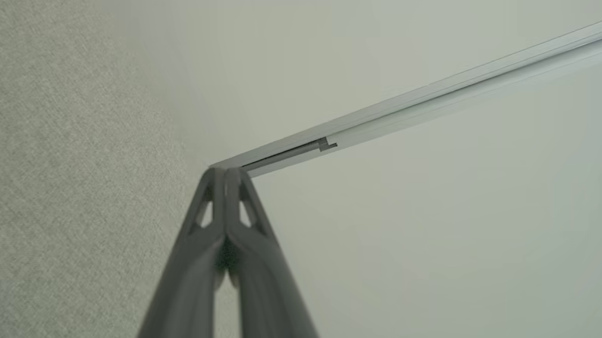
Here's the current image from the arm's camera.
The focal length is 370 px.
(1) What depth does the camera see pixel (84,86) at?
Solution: roughly 24.9 cm
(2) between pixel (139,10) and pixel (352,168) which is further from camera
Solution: pixel (352,168)
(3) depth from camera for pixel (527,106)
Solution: roughly 74.8 cm
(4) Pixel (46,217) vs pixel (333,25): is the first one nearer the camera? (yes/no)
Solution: yes
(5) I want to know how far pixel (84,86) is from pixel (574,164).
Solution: roughly 88.7 cm
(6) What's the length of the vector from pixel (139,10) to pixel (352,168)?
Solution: roughly 51.7 cm
